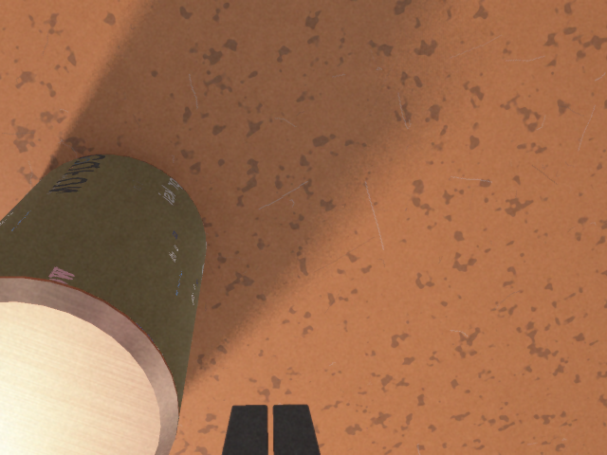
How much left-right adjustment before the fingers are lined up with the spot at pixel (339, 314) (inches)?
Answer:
Relative to the jaws, the side-to-side position of the spot at pixel (339, 314) is 1.2 inches to the right.
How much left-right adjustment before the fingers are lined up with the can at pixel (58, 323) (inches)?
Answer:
Relative to the jaws, the side-to-side position of the can at pixel (58, 323) is 1.9 inches to the left.
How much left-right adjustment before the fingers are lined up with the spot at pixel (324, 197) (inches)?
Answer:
Relative to the jaws, the side-to-side position of the spot at pixel (324, 197) is 0.9 inches to the right.
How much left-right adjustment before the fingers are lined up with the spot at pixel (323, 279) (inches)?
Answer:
Relative to the jaws, the side-to-side position of the spot at pixel (323, 279) is 0.9 inches to the right.
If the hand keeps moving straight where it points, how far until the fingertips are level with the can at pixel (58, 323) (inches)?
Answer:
To be level with the can at pixel (58, 323), the gripper must still advance 1.0 inches.
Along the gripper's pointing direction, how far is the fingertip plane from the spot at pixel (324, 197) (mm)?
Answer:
Counting only the direction the gripper points, the spot at pixel (324, 197) is ahead of the jaw tips by 136 millimeters.
